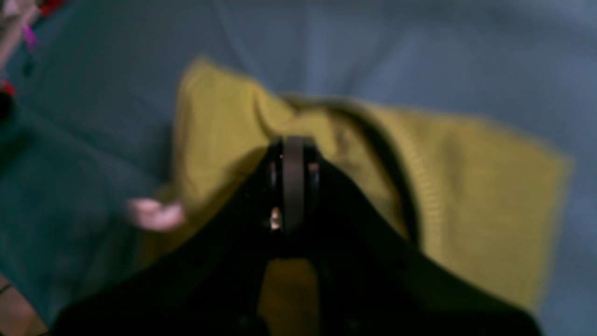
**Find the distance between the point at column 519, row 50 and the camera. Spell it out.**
Seventeen centimetres.

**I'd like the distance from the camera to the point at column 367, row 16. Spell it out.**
Twenty-two centimetres.

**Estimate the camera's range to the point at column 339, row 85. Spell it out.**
Twenty centimetres.

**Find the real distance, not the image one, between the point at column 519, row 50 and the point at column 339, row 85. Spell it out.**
Twelve centimetres.

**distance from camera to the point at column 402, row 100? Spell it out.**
Eighteen centimetres.

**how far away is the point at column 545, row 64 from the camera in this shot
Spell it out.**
Sixteen centimetres.

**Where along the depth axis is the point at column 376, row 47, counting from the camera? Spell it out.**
Twenty centimetres.

